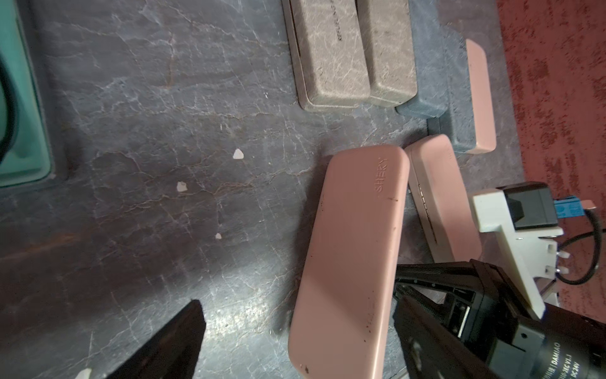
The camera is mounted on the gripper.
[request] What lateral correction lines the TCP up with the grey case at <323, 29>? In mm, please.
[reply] right by 20 mm
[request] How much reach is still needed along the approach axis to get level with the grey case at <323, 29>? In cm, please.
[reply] 16.5 cm
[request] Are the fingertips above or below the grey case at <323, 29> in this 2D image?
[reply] below
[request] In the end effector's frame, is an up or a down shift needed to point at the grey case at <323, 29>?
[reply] up
